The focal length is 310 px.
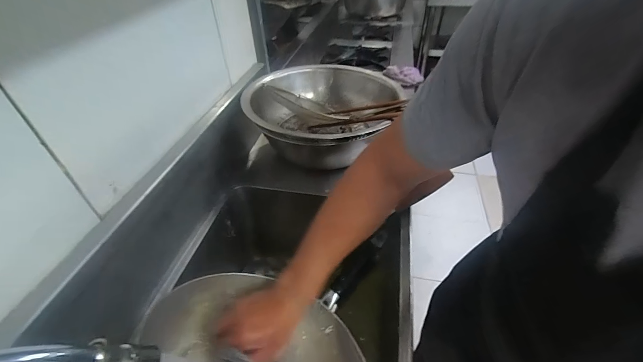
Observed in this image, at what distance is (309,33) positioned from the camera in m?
1.444

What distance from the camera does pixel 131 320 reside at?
1.418 ft

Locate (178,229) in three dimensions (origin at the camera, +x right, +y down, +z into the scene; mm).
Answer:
(-240, 81, 518)

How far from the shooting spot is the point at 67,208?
0.376 metres

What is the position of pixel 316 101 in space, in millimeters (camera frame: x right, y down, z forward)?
(-14, -210, 812)

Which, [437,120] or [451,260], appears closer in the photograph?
[437,120]

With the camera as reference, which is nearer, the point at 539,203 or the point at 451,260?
the point at 539,203

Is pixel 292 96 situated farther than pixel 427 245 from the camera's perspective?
No

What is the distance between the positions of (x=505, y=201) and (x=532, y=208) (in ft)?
0.138

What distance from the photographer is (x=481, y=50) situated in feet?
0.764

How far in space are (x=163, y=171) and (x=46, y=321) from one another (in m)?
0.225

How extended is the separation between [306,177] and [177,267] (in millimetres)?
304

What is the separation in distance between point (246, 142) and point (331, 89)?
25.9 cm

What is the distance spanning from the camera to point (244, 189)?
662 mm

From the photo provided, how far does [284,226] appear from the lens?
74.2 cm

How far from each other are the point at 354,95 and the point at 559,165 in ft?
2.063

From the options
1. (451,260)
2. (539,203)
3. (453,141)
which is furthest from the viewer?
(451,260)

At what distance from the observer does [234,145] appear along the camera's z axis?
2.421 ft

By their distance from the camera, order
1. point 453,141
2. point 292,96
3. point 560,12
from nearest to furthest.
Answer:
point 560,12 → point 453,141 → point 292,96

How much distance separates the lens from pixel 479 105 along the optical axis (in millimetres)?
259

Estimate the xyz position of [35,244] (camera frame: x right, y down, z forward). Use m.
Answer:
(-0.333, 0.074, 0.359)

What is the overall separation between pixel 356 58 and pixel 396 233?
1022mm

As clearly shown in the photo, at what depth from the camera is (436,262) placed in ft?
4.723
